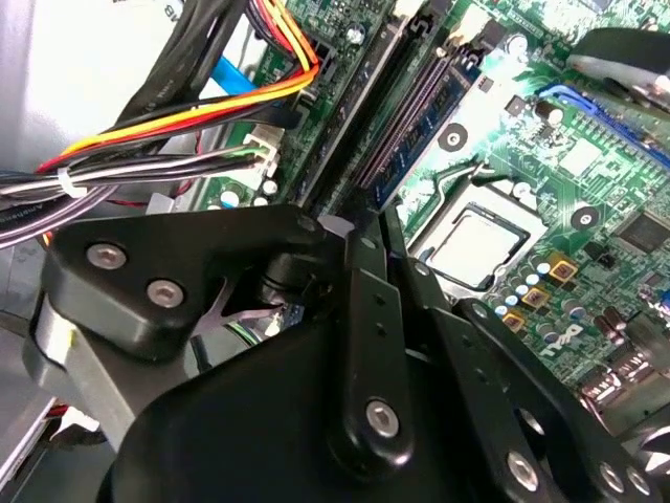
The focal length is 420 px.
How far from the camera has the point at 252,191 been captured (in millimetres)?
175

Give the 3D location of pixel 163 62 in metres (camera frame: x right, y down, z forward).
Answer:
(-0.043, -0.047, 0.104)

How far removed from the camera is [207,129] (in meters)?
0.176

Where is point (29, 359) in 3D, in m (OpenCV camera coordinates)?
(-0.062, 0.023, 0.083)

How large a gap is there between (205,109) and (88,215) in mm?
123

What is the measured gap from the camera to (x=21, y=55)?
17.2 centimetres

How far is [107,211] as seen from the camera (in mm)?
202

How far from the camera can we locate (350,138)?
16.4 cm

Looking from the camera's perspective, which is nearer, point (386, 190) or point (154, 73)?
point (154, 73)

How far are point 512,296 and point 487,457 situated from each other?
0.488 ft

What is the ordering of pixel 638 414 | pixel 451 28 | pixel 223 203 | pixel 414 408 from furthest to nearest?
pixel 638 414, pixel 223 203, pixel 451 28, pixel 414 408

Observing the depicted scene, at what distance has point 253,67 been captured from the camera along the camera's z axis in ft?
0.526

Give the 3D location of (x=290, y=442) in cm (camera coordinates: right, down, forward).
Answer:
(-0.7, 3.0, 6.3)

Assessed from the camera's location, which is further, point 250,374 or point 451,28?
point 451,28

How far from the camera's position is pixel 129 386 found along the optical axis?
2.68 inches

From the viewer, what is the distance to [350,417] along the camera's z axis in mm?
63

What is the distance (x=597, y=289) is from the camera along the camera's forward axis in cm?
20.8

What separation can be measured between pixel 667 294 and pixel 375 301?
0.193 meters

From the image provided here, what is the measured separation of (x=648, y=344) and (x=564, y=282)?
0.054m

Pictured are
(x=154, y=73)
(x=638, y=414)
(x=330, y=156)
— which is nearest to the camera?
(x=154, y=73)

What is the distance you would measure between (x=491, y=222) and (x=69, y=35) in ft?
0.635

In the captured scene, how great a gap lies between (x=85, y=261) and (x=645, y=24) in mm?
189

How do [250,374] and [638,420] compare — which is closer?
[250,374]
